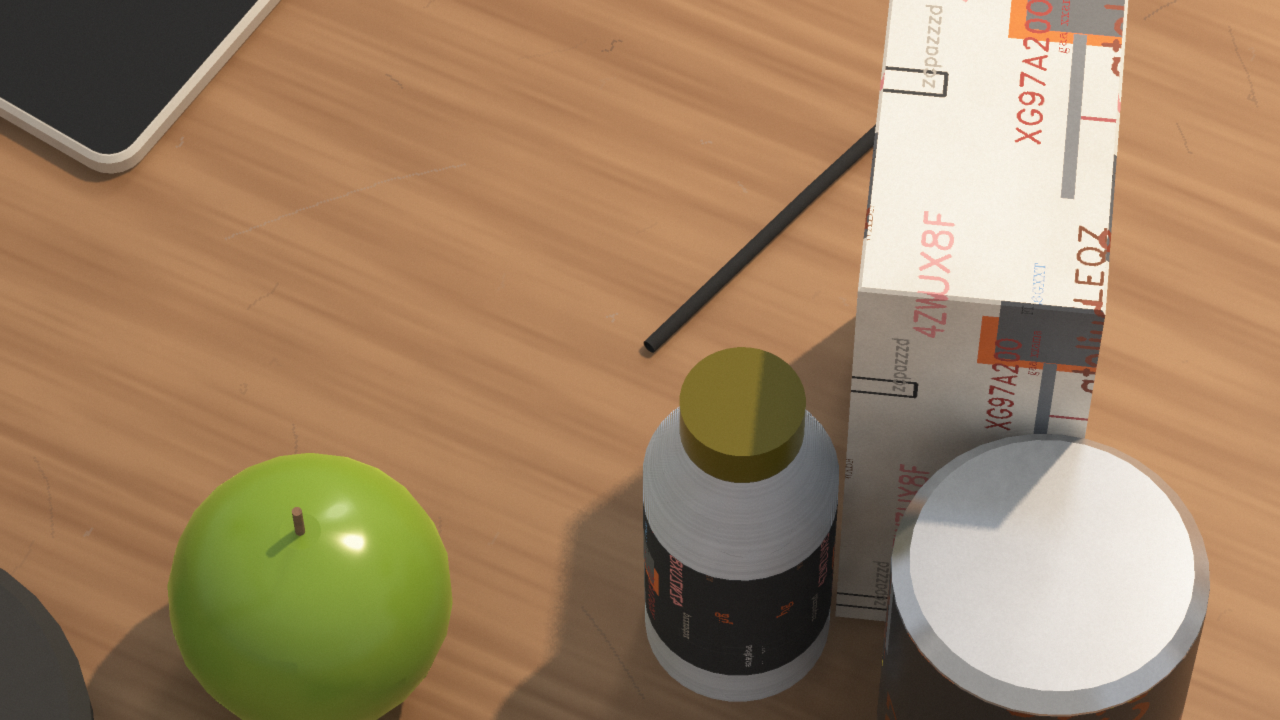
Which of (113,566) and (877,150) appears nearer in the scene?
(877,150)

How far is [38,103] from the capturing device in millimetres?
1147

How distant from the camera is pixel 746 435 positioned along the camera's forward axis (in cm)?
97.0

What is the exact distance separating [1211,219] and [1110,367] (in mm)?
56

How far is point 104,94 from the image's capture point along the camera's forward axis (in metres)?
1.15

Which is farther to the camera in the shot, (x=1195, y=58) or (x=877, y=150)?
(x=1195, y=58)

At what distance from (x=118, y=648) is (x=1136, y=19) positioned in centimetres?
34.0

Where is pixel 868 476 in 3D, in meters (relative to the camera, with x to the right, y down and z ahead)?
(0.056, 0.028, 1.005)

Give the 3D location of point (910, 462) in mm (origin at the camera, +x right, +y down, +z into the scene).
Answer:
(65, 25, 997)

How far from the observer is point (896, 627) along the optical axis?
961 mm

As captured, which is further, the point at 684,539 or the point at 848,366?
the point at 848,366

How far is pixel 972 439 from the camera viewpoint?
38.74 inches

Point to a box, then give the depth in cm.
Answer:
(977, 250), 93.8 cm

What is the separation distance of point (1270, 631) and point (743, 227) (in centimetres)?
18.4

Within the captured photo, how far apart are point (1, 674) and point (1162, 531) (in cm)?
29.9

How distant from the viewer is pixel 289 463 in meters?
1.03

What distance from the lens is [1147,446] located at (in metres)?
1.10

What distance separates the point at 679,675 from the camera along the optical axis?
105.8cm
